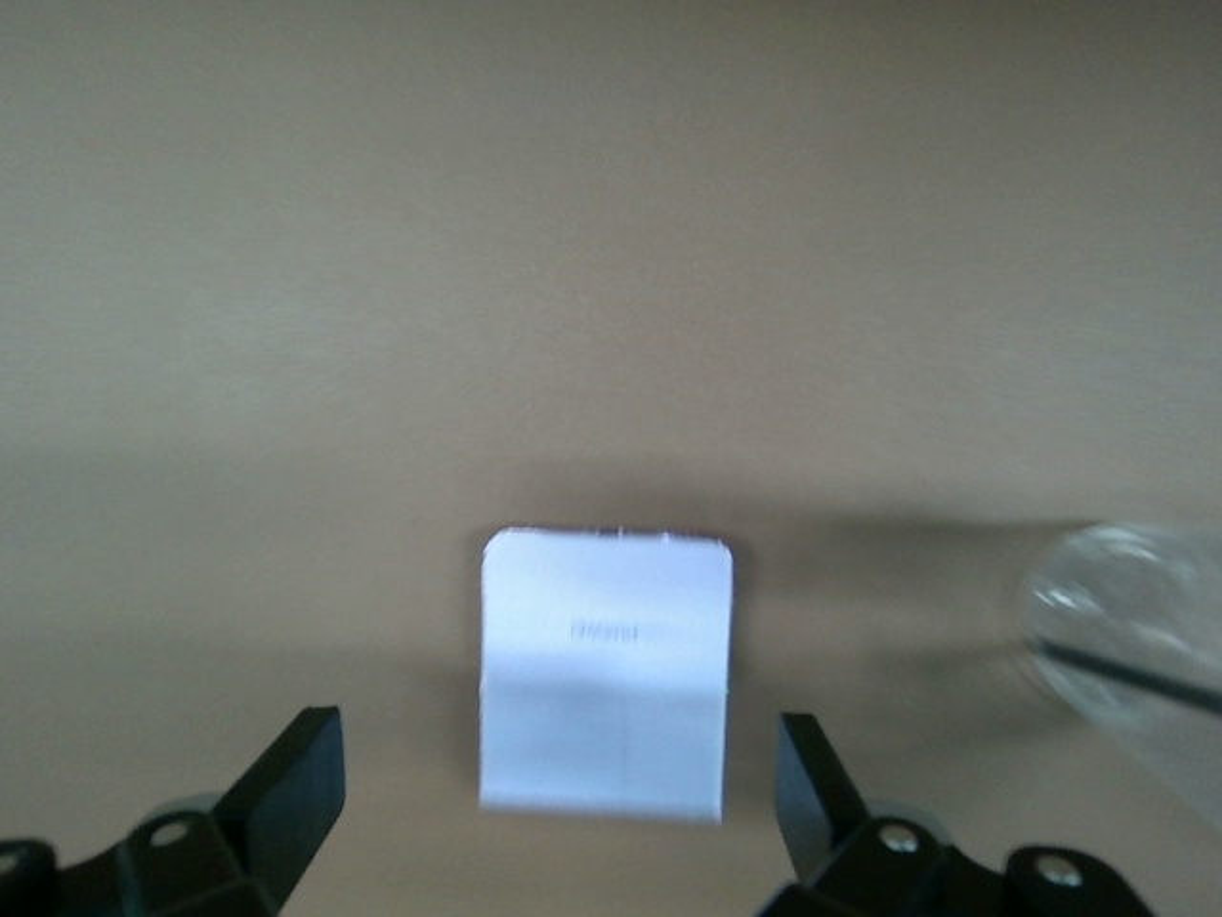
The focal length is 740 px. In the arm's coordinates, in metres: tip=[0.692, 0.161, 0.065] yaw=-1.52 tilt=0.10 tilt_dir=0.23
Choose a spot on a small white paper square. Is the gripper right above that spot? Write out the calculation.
Small white paper square: pixel (604, 679)
Where the gripper would land: (580, 661)
Error right in the image ~ 0.007 m
Error up in the image ~ -0.004 m
Image right, in the arm's axes = (cos(yaw), sin(yaw)) = (cos(-1.52), sin(-1.52)) = (0.051, -0.999)
Image up, in the arm's axes = (-sin(yaw), cos(yaw)) = (0.999, 0.051)
Move = error right * image right + error up * image up = 0.007 * (0.051, -0.999) + (-0.004) * (0.999, 0.051) = (-0.004, -0.007) m
New position = tip + move = (0.692, 0.161) + (-0.004, -0.007) = (0.688, 0.154) m
Distance to move = sqrt((-0.004)**2 + (-0.007)**2) = 0.008 m
Lined up (within 0.02 m)? 0.008 < 0.02, so yes
